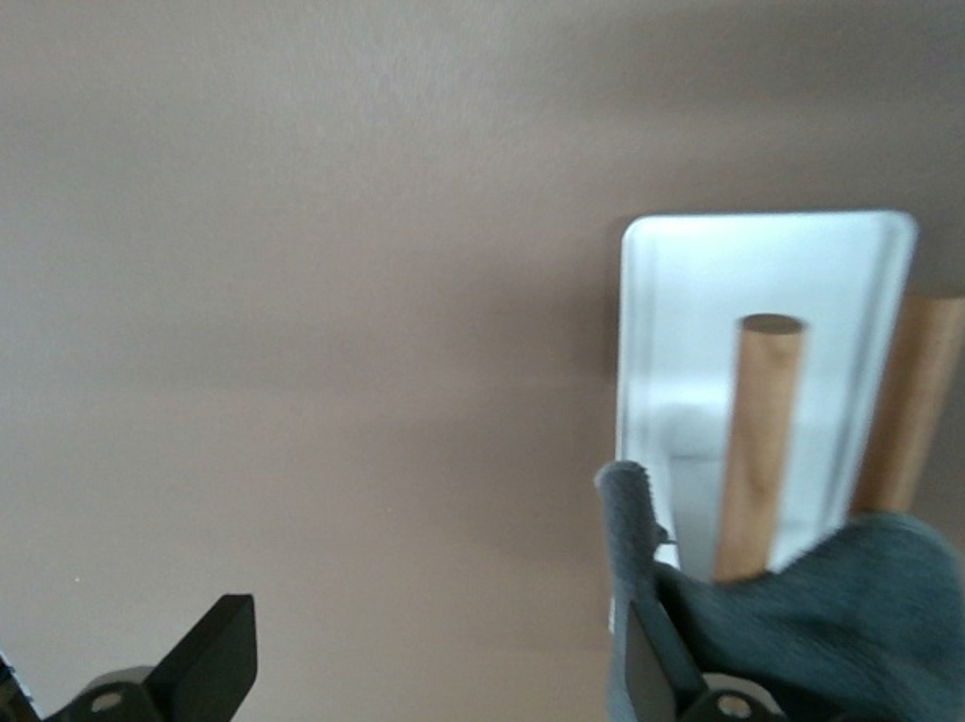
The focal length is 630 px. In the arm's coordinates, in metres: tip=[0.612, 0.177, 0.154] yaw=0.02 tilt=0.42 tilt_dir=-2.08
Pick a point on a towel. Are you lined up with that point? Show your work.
Towel: at (843, 625)
Spot straight below the gripper: (533, 385)
Offset right in the picture ≈ 0.099 m
Offset up in the picture ≈ 0.005 m (measured parallel to the ground, though from here the point appears below the landing spot)
Picture right, in the arm's axes = (cos(yaw), sin(yaw)) = (cos(0.02), sin(0.02)) = (1.000, 0.020)
Picture up, in the arm's axes = (-sin(yaw), cos(yaw)) = (-0.020, 1.000)
Move = offset right × picture right + offset up × picture up = 0.099 × (1.000, 0.020) + 0.005 × (-0.020, 1.000) = (0.099, 0.007) m
Target = tip + move = (0.612, 0.177) + (0.099, 0.007) = (0.711, 0.184) m
Length of the move = √(0.099² + 0.007²) = 0.099 m
Lined up (within 0.02 m)? 0.099 ≥ 0.02, so no
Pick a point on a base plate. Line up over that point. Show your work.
Base plate: at (690, 291)
Spot straight below the gripper: (533, 385)
Offset right in the picture ≈ 0.066 m
Offset up in the picture ≈ 0.050 m
Picture right, in the arm's axes = (cos(yaw), sin(yaw)) = (cos(0.02), sin(0.02)) = (1.000, 0.020)
Picture up, in the arm's axes = (-sin(yaw), cos(yaw)) = (-0.020, 1.000)
Move = offset right × picture right + offset up × picture up = 0.066 × (1.000, 0.020) + 0.050 × (-0.020, 1.000) = (0.065, 0.051) m
Target = tip + move = (0.612, 0.177) + (0.065, 0.051) = (0.677, 0.228) m
Length of the move = √(0.065² + 0.051²) = 0.083 m
Lined up already (within 0.02 m)? 0.083 ≥ 0.02, so no
